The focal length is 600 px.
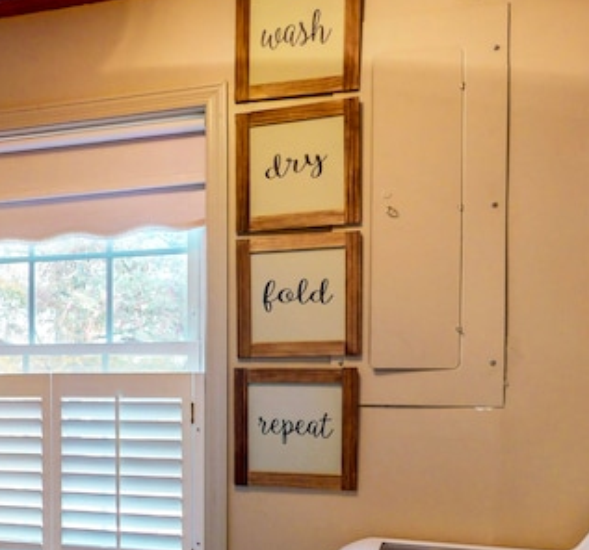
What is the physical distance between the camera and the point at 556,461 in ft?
4.62

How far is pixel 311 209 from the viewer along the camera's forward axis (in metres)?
1.58

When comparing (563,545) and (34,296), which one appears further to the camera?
(34,296)

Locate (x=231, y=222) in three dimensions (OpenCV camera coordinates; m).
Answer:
(-0.17, -0.13, 1.61)

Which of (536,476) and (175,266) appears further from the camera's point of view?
(175,266)

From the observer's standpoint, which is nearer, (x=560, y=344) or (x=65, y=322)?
(x=560, y=344)

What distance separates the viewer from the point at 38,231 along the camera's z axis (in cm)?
176

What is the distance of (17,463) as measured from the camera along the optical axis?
1.60 metres

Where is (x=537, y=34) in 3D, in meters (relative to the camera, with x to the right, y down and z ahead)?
(0.55, -0.53, 1.58)

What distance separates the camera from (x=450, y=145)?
1.56 metres

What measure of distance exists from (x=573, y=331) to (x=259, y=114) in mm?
933

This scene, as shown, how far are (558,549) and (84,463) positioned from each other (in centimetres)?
123

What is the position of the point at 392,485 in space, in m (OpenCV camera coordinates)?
(0.24, 0.52, 1.44)

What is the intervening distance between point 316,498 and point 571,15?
1.28m

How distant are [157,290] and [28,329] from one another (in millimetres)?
431

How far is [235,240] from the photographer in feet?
5.27

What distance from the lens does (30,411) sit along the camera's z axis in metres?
1.62

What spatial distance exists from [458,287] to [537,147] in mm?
363

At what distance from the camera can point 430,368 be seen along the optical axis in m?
1.47

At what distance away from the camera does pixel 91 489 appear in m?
1.55

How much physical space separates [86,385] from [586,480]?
1.29 meters
